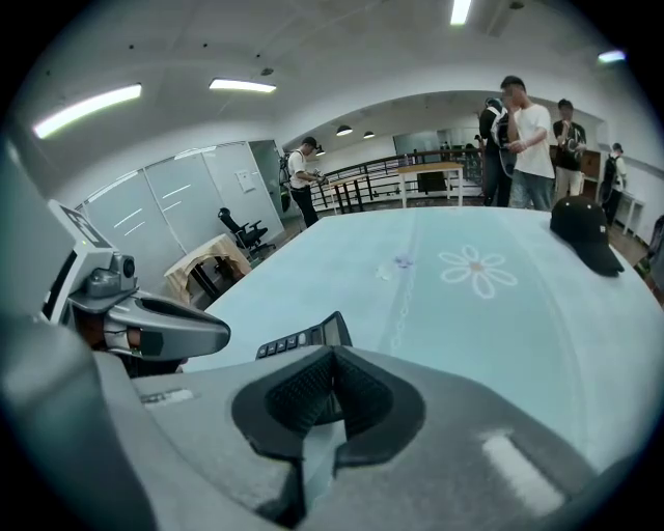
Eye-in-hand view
(1) Tell me the distance from the camera to the point at (205,163). Measure in cm. Format: JSON
Solution: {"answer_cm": 202}
(2) Depth estimate for the point at (279,145), please. Measure in cm. Format: JSON
Solution: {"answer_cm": 329}
(3) Estimate the distance between the camera and the point at (274,174). Measure in cm. Format: JSON
Solution: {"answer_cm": 344}
(4) How far off is the point at (361,231) from whoever took this picture? Measure in cm. Format: JSON
Solution: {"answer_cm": 51}
(5) I'd like the distance from the camera to the point at (321,261). Measure in cm. Format: JSON
Solution: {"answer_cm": 41}
